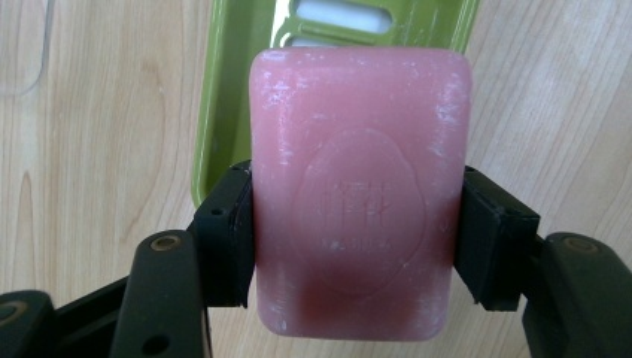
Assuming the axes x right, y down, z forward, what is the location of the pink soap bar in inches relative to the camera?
0.4, -0.6, 2.8
